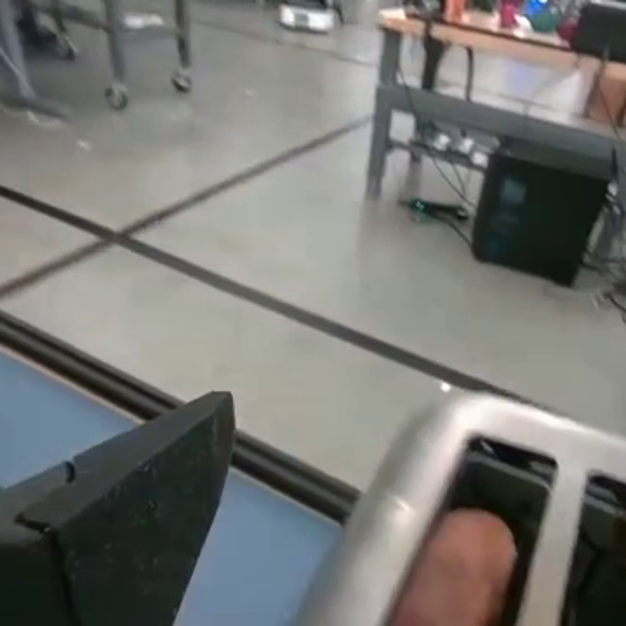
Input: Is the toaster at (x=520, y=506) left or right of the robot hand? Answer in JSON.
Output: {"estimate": "right"}
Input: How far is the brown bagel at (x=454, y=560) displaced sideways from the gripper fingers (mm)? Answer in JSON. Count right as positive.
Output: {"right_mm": 11}
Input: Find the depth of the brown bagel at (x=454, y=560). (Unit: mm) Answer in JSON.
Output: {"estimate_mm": 165}
